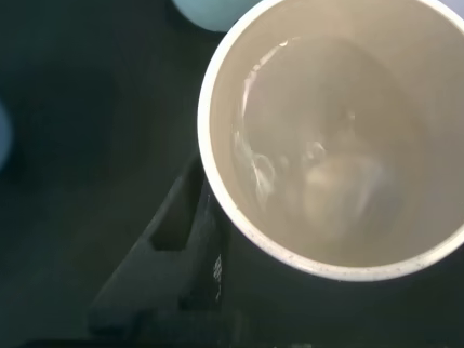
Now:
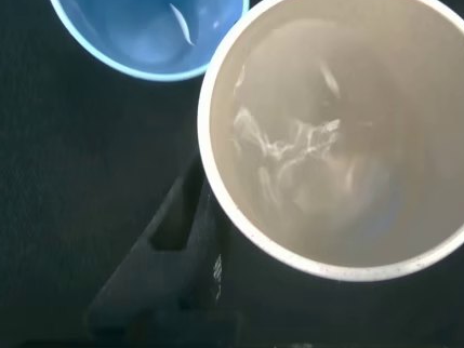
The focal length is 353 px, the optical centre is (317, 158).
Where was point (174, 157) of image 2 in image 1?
[28, 268]
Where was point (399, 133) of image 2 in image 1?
hidden
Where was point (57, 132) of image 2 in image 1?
out of view
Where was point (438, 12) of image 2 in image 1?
on the gripper
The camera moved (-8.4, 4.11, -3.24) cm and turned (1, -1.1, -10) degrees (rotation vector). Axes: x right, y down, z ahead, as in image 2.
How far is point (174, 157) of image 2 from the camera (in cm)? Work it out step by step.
In image 1: (28, 268)
Lens distortion: too large to triangulate
Depth ≈ 25.3 cm
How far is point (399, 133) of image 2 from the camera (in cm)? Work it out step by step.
In image 1: hidden, so can't triangulate
Depth ≈ 11.9 cm
